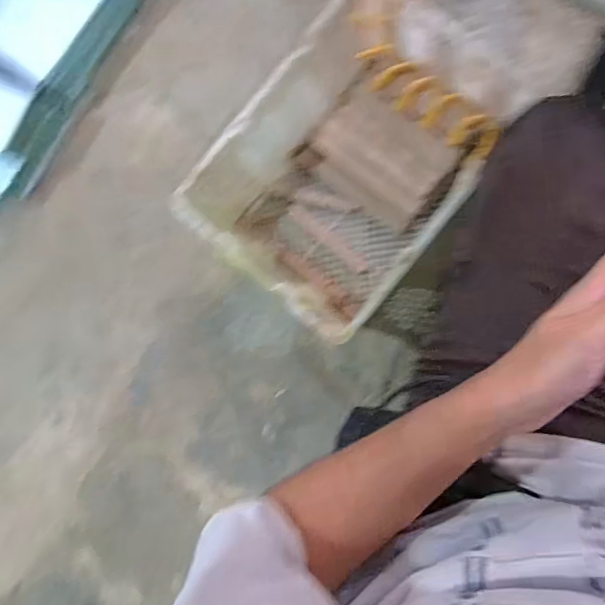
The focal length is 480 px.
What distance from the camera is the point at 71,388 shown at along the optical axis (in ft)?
3.198

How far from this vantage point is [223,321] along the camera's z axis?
0.901m

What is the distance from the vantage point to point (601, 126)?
366 mm

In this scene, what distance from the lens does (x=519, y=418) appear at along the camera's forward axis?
0.261m

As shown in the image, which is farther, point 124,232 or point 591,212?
point 124,232

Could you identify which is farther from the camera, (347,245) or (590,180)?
(347,245)

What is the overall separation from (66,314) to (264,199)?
1.458ft

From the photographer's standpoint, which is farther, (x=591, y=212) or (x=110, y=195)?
(x=110, y=195)

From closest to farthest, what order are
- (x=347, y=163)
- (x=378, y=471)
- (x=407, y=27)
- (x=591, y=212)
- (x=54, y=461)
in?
(x=378, y=471), (x=591, y=212), (x=407, y=27), (x=347, y=163), (x=54, y=461)

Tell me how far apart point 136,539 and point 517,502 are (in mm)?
780

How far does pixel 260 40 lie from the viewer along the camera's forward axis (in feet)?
2.991

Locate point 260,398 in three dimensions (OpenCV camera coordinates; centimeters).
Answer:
(-6.6, 17.0, 87.6)

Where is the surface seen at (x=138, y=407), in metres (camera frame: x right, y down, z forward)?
(-0.295, 0.194, 0.952)

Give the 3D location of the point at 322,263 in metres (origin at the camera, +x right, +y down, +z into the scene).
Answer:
(0.044, -0.072, 0.881)

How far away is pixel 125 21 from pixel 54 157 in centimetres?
30.5

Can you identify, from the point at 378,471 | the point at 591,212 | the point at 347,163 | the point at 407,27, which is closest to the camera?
the point at 378,471

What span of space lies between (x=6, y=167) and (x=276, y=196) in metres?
0.514

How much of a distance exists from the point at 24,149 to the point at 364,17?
678 millimetres

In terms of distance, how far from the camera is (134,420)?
37.39 inches

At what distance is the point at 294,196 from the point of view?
89.8 centimetres

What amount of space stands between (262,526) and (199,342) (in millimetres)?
637

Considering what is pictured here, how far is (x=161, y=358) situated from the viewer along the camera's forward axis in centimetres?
94.9

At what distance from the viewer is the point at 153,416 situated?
3.101 feet
